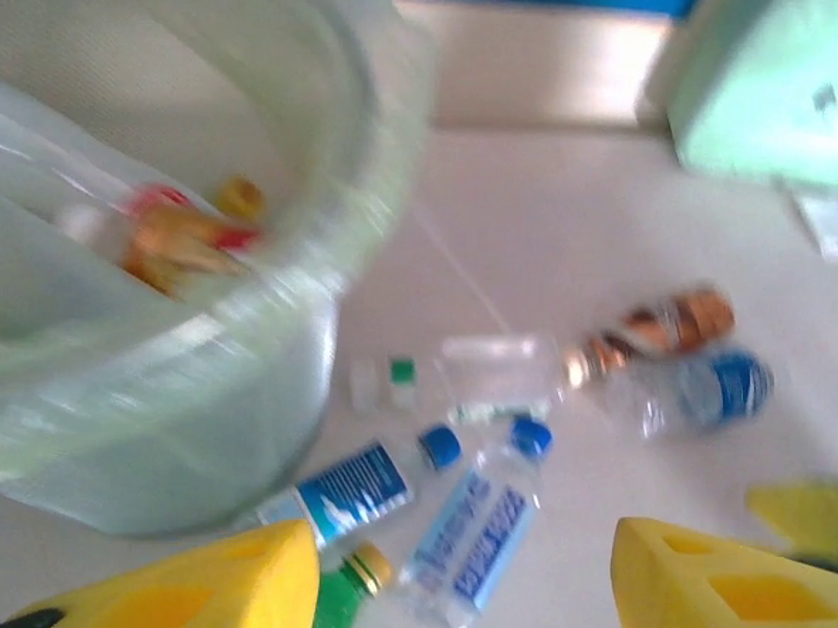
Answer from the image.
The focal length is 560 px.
[request] Would a robot that believes the brown bottle located at (x=686, y=320) is further right than the white bottle located at (x=456, y=567) in this view be mistaken?
[reply] No
[request] If the brown bottle located at (x=686, y=320) were pushed sideways until it fit snugly against the white bottle located at (x=456, y=567), which way would it travel in the photo, right or left?
[reply] Left
[request] If someone wants the gripper to touch the green bottle located at (x=364, y=574), which way, left or right, should they move it in the camera's view?
[reply] Left
